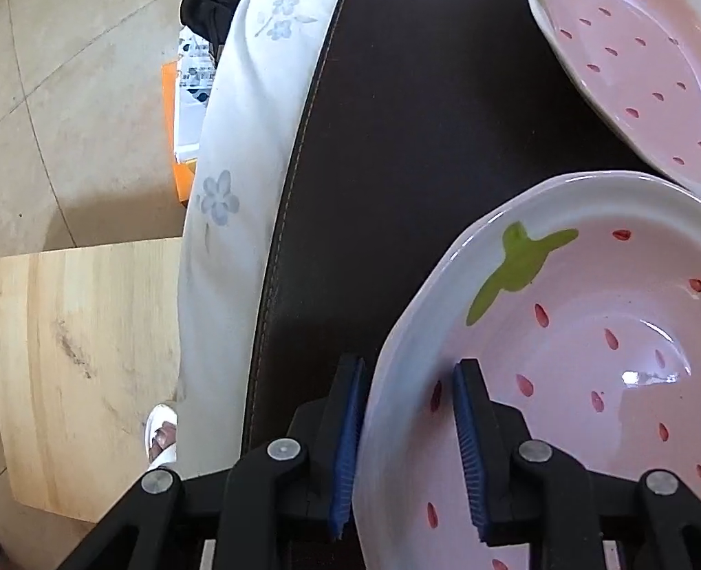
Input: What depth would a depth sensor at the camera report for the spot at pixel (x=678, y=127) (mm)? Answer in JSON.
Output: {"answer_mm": 172}
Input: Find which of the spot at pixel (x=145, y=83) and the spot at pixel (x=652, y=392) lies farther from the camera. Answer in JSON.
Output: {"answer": "spot at pixel (x=145, y=83)"}
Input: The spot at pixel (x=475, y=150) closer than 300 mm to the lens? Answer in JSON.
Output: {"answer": true}
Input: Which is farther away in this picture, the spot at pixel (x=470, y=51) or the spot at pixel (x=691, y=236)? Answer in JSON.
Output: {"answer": "spot at pixel (x=470, y=51)"}
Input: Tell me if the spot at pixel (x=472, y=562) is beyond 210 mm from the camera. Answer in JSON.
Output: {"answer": false}
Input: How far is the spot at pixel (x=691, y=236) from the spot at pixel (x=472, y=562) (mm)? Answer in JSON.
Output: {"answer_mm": 147}
